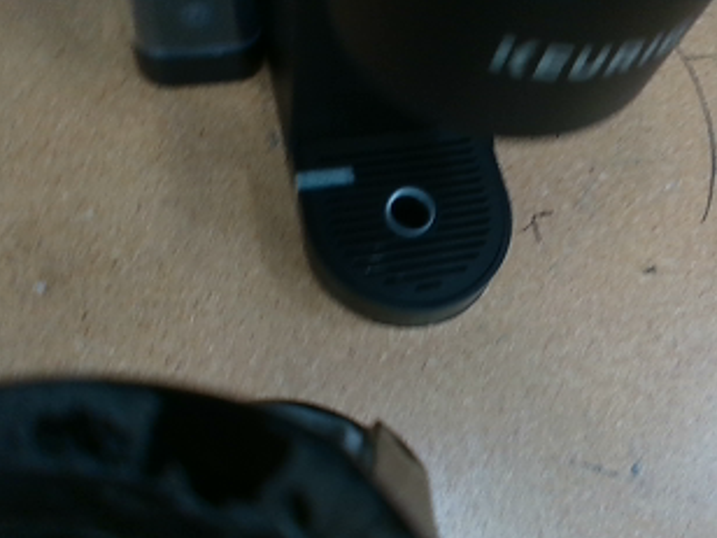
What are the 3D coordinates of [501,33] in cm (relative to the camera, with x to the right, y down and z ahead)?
(3.6, -6.0, 18.1)

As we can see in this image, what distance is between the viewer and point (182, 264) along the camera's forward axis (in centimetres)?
40.2

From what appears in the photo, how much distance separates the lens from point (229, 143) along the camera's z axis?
0.432 meters

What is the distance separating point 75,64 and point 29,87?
30mm

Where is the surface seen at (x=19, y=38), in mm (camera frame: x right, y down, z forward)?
(-206, -140, 442)

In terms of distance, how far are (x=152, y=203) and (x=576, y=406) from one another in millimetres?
266

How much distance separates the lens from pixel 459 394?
39.2cm

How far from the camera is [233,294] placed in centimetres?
39.9

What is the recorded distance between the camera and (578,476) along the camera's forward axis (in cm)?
38.3

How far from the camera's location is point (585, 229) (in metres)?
0.437

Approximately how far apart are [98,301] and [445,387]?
194mm

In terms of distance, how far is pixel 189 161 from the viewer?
42.4 centimetres

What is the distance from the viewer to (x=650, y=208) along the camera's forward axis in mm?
447

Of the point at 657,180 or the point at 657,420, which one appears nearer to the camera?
the point at 657,420

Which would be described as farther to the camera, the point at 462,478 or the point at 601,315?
the point at 601,315

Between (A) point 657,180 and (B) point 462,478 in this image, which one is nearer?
(B) point 462,478

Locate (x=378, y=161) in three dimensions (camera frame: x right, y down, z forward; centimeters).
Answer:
(1.1, -6.1, 40.6)

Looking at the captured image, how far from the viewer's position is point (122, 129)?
427 mm

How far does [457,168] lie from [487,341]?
101 mm

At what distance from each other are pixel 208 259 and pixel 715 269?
1.003 feet
